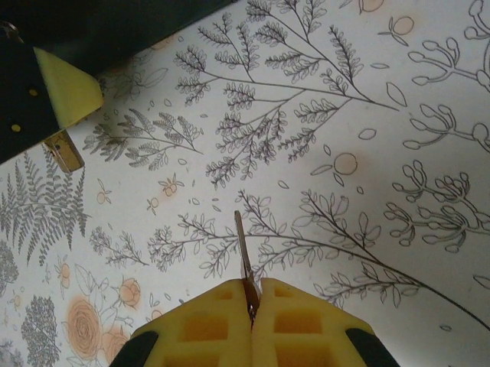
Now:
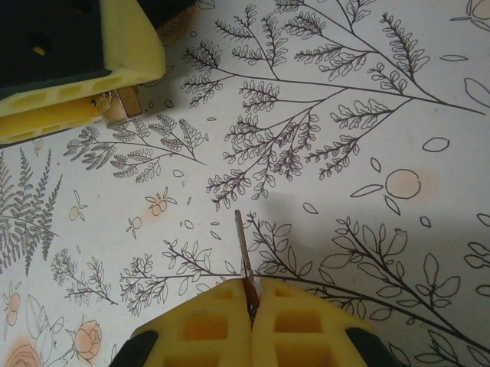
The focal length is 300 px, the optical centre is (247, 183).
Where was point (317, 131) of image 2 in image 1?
[285, 125]
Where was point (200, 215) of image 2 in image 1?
[203, 194]
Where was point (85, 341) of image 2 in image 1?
[128, 293]
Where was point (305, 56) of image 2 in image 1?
[273, 61]
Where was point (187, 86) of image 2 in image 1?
[181, 87]
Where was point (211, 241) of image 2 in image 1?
[214, 213]
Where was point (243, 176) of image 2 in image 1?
[232, 162]
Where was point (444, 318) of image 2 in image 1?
[371, 253]
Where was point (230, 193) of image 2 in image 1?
[224, 175]
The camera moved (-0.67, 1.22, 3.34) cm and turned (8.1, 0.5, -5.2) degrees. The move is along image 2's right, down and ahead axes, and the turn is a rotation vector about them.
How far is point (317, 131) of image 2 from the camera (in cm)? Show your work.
Same point in image 1: (285, 125)
Lens distortion: small
Without the rotation = (285, 125) rotated by (-8.1, -0.5, 5.2) degrees = (285, 172)
Shift in y = 172 - 131 = 41 px
Pixels from centre = 172 - 183 = -11 px
Depth = (focal length * move down - pixels from centre * move ahead) / shift = (300 * 1.22 - (-11) * 3.34) / 41 = (366 - (-36.74)) / 41 = 402.74 / 41 = 9.8 cm
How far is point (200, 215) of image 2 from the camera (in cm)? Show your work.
Same point in image 1: (203, 194)
Lens distortion: small
Without the rotation = (203, 194) rotated by (-8.1, -0.5, 5.2) degrees = (197, 233)
Shift in y = 233 - 215 = 18 px
Pixels from centre = 233 - 183 = 50 px
Depth = (focal length * move down - pixels from centre * move ahead) / shift = (300 * 1.22 - 50 * 3.34) / 18 = (366 - 167) / 18 = 199 / 18 = 11.1 cm
